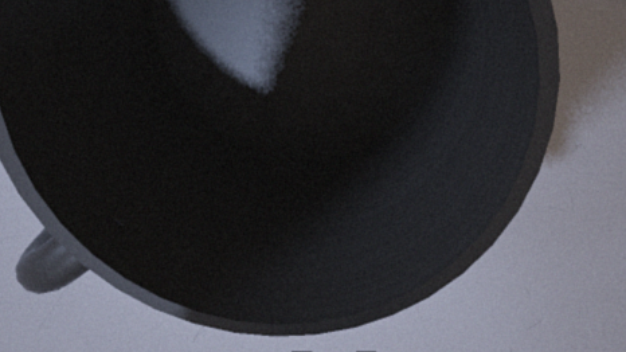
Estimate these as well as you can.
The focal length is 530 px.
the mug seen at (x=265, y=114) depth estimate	16.3 cm.
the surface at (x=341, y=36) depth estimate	15.2 cm.
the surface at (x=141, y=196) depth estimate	11.7 cm.
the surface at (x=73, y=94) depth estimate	10.7 cm.
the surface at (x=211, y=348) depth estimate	21.1 cm.
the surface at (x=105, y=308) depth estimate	20.4 cm.
